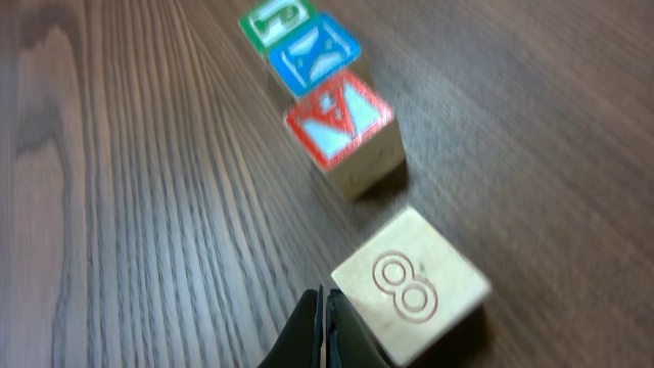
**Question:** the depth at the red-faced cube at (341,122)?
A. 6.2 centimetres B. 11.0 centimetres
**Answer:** B.

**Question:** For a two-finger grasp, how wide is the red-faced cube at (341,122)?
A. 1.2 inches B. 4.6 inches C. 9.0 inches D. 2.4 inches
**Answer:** A.

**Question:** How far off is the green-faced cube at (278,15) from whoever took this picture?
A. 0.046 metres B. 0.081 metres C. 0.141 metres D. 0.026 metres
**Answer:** C.

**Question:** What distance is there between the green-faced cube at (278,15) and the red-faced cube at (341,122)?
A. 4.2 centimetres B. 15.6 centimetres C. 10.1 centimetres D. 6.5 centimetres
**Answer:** D.

